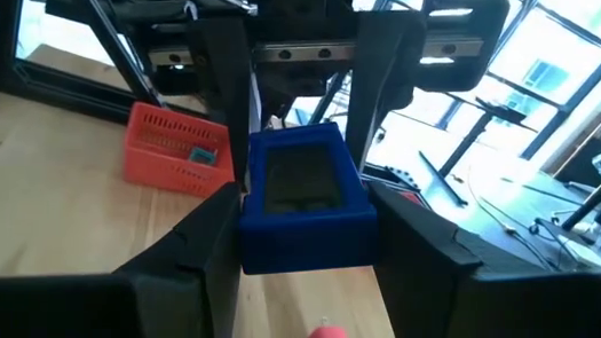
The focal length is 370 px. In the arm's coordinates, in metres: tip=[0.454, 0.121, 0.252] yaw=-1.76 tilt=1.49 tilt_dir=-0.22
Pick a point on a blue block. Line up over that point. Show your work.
Blue block: at (308, 223)
Going straight down, the gripper lands at: (310, 194)
Gap right in the image ≈ -0.004 m
Gap up in the image ≈ -0.019 m
Image right, in the arm's axes = (cos(yaw), sin(yaw)) = (cos(-1.76), sin(-1.76)) = (-0.188, -0.982)
Image up, in the arm's axes = (-sin(yaw), cos(yaw)) = (0.982, -0.188)
Move = gap right * image right + gap up * image up = -0.004 * (-0.188, -0.982) + (-0.019) * (0.982, -0.188) = (-0.018, 0.007) m
Target = tip + move = (0.454, 0.121) + (-0.018, 0.007) = (0.436, 0.128) m
Distance to move = sqrt((-0.018)^2 + 0.007^2) = 0.019 m
Lined up already (within 0.02 m)? 0.019 < 0.02, so yes
